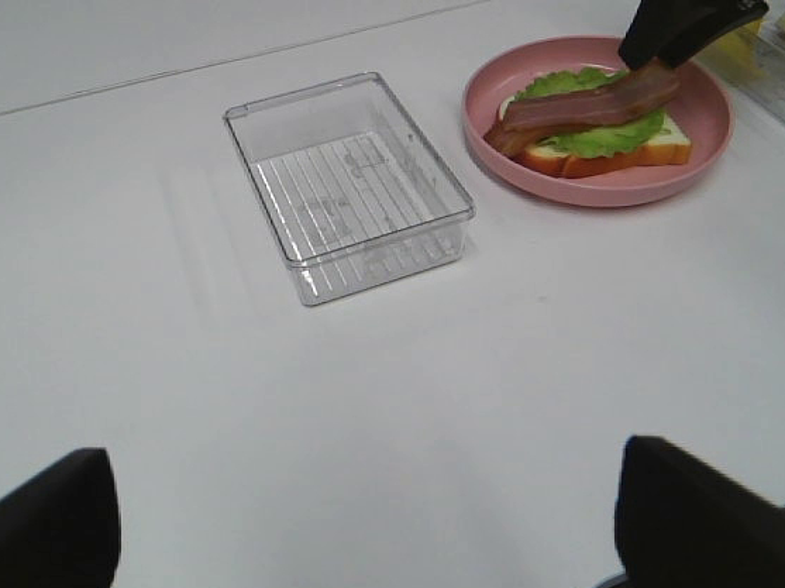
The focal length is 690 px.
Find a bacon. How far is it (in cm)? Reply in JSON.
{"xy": [617, 102], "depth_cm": 53.7}
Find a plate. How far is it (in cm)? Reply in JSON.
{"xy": [702, 112], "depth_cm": 56.6}
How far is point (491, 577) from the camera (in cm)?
35.0
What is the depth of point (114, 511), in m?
0.119
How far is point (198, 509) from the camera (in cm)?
38.2
